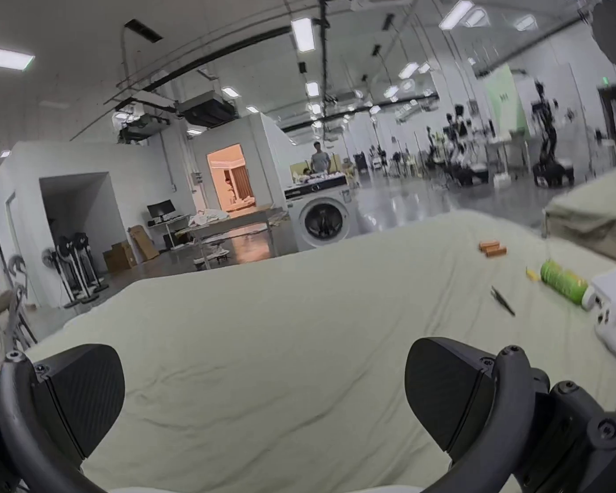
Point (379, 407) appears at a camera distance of 0.3 meters.
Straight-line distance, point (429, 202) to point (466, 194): 0.7 meters.
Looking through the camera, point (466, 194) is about 3.8 meters away.
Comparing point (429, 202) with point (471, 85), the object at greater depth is point (471, 85).
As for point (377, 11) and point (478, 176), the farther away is point (377, 11).
